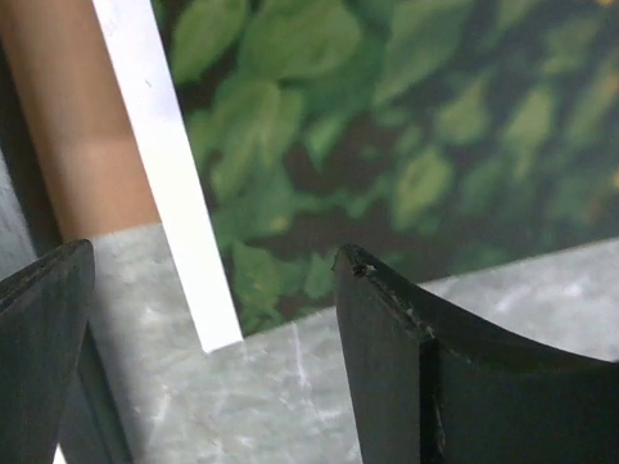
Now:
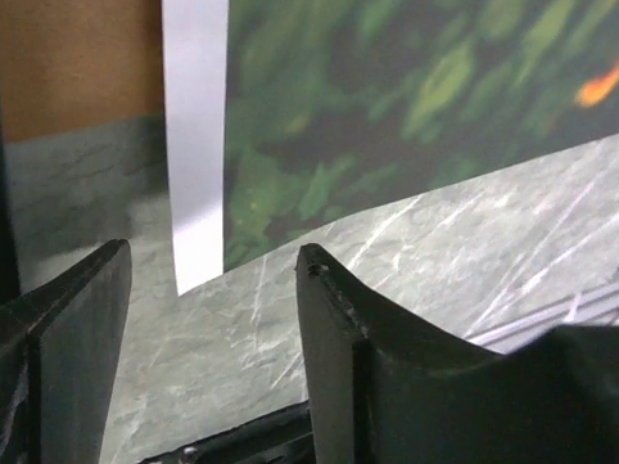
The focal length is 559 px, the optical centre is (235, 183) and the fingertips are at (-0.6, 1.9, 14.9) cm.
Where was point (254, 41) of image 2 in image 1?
[219, 169]
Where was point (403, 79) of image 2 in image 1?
[374, 183]
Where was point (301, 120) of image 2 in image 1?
[281, 220]
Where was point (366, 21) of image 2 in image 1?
[314, 144]
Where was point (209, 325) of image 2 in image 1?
[261, 386]
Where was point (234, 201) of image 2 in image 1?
[236, 282]
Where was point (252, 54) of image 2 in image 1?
[220, 177]
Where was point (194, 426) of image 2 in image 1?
out of view
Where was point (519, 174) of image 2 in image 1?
[583, 261]
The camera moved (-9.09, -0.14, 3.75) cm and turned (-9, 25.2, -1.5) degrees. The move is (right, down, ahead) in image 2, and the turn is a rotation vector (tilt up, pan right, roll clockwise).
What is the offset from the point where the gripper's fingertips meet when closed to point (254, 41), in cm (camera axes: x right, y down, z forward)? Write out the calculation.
Match in image 1: (219, 169)
Lens distortion: small
Without the rotation = (219, 169) rotated by (9, -25.2, 1.5) degrees = (-49, 67)
Parallax in x = -49 − 254 = -303 px
Pixels from centre = -49 − 235 = -284 px
Depth = (focal length × move right − pixels from centre × move ahead) / parallax = (559 × (-9.09) − (-284) × 3.75) / (-303) = (-5081.31 − (-1065)) / (-303) = -4016.31 / (-303) = 13.3 cm
Right of the camera = (x − centre x) × depth / focal length = (254 − 235) × 13.3 / 559 = 0.5 cm
Down from the camera = (y − centre y) × depth / focal length = (41 − 183) × 13.3 / 559 = -3.4 cm
Offset = (right, down, depth) − fingertips = (0.5, -3.4, 13.3) − (-0.6, 1.9, 14.9) = (1.1, -5.3, -1.6) cm
Would closing now pinch that exact spot? no
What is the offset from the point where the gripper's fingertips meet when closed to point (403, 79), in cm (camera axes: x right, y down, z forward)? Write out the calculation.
Match in image 1: (374, 183)
Lens distortion: small
Without the rotation = (374, 183) rotated by (9, -25.2, 1.5) degrees = (125, 94)
Parallax in x = 125 − 403 = -278 px
Pixels from centre = 125 − 235 = -110 px
Depth = (focal length × move right − pixels from centre × move ahead) / parallax = (559 × (-9.09) − (-110) × 3.75) / (-278) = (-5081.31 − (-412.5)) / (-278) = -4668.81 / (-278) = 16.8 cm
Right of the camera = (x − centre x) × depth / focal length = (403 − 235) × 16.8 / 559 = 5.0 cm
Down from the camera = (y − centre y) × depth / focal length = (79 − 183) × 16.8 / 559 = -3.1 cm
Offset = (right, down, depth) − fingertips = (5.0, -3.1, 16.8) − (-0.6, 1.9, 14.9) = (5.6, -5.0, 1.9) cm
Would closing now pinch that exact spot? no
